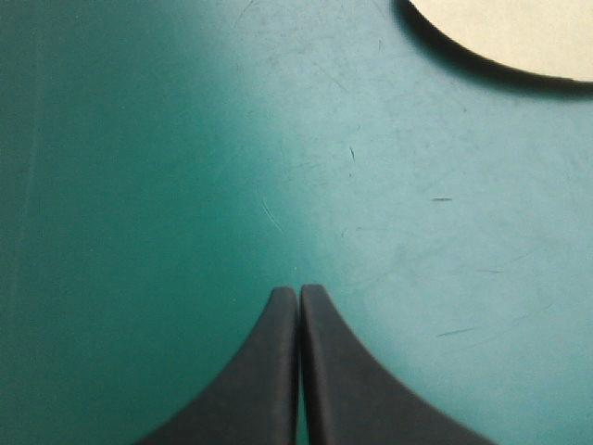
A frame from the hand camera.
[request] How far must the jaws travel forward to reach the level of the box @ (519, 38), in m?
[reply] 0.158 metres
[request] What's the planar correction from the current tool axis to the box @ (519, 38), in m?
[reply] right: 0.120 metres and up: 0.065 metres
